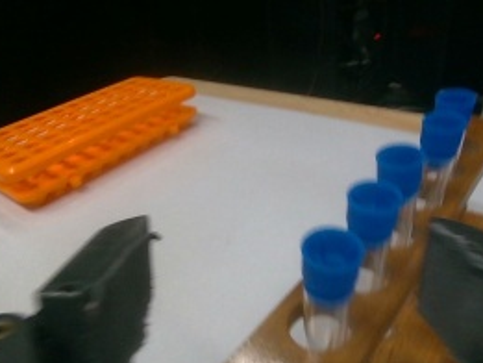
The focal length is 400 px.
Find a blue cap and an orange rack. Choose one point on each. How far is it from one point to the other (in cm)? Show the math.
Blue cap: pixel (332, 247), depth ≈ 10.3 cm
Orange rack: pixel (39, 156), depth ≈ 37.5 cm
Gap in the image plane ≈ 22.5 cm
Depth gap = 37.5 − 10.3 = 27.2 cm
Total distance = √(gap in the image plane² + depth gap²) = √(22.5² + 27.2²) = 35.3 cm
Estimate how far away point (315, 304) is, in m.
0.10
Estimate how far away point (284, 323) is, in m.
0.14
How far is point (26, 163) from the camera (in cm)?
36.5
